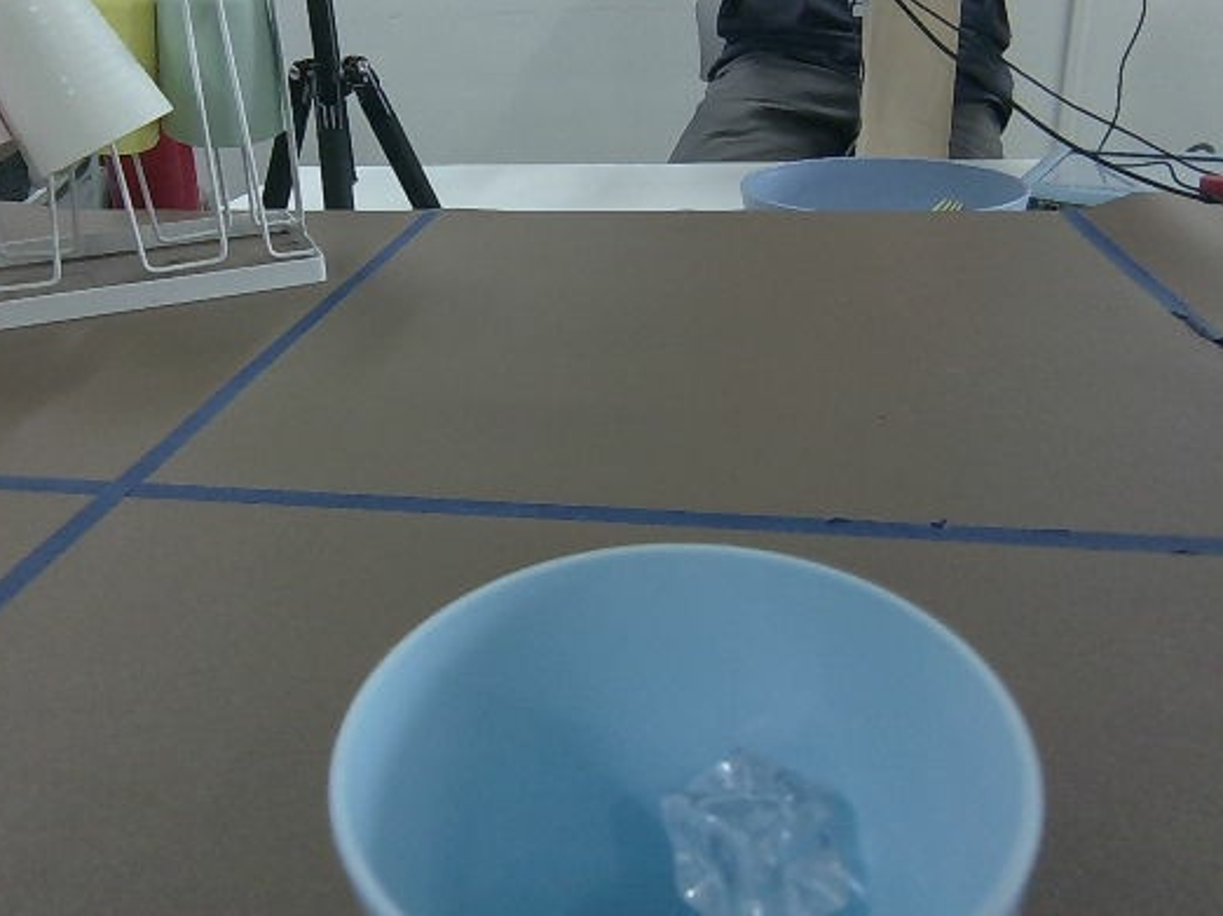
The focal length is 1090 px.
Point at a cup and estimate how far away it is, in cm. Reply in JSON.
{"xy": [687, 732], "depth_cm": 20.3}
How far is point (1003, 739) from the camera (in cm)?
15.3
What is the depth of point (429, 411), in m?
0.423
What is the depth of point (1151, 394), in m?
0.410
